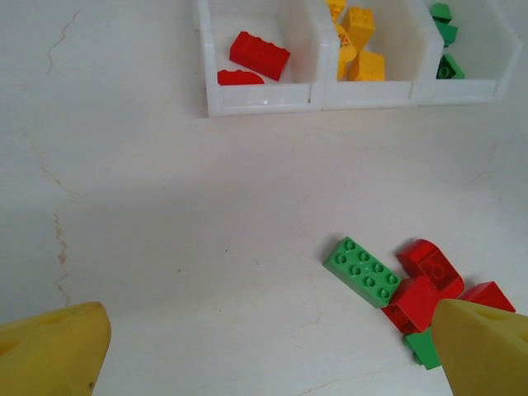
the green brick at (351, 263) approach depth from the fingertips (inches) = 6.6
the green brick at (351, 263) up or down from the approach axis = down
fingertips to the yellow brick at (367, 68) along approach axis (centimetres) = 32.6
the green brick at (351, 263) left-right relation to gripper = right
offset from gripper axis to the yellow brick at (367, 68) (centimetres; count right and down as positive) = [11.3, -4.6]
